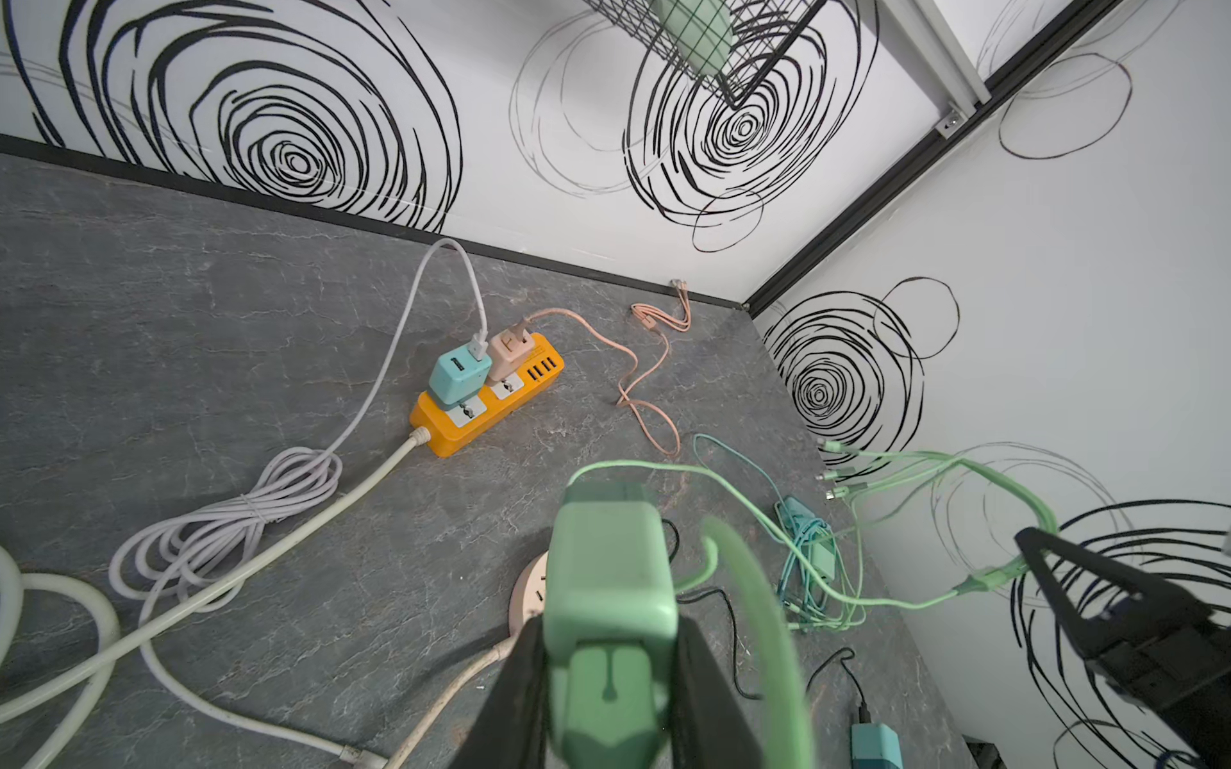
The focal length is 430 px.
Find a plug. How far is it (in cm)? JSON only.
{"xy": [459, 375], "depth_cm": 33.5}
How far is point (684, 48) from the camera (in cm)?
26.0
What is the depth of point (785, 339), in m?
0.858
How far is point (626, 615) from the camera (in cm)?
7.4
